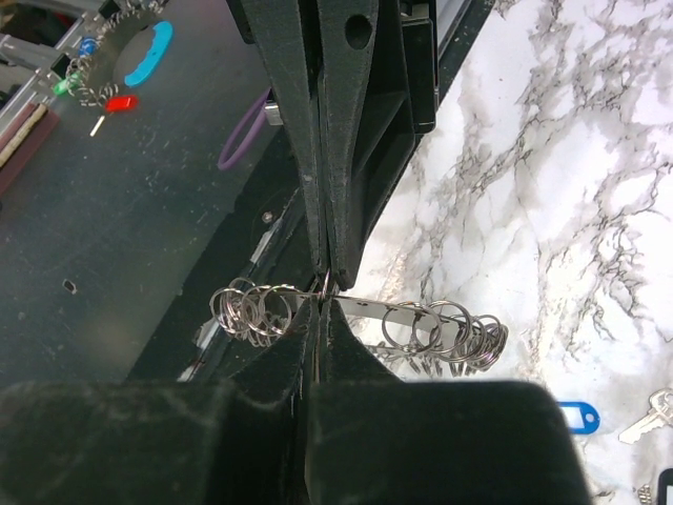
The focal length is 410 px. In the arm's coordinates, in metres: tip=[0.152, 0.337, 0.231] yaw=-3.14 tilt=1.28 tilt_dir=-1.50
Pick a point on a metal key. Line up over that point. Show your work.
Metal key: pixel (638, 430)
Going straight down, the gripper lands at: (390, 377)
Gap right in the image: about 0.174 m
Gap up in the image: about -0.044 m
Image right, in the arm's axes = (cos(yaw), sin(yaw)) = (cos(-3.14), sin(-3.14)) = (-1.000, -0.002)
Image up, in the arm's axes = (-sin(yaw), cos(yaw)) = (0.002, -1.000)
Move = gap right * image right + gap up * image up = 0.174 * (-1.000, -0.002) + (-0.044) * (0.002, -1.000) = (-0.174, 0.044) m
Goal = tip + move = (0.152, 0.337) + (-0.174, 0.044) = (-0.022, 0.381) m
Length of the move = sqrt((-0.174)^2 + 0.044^2) = 0.179 m
Lined up before the move (within 0.02 m)? 0.179 >= 0.02, so no
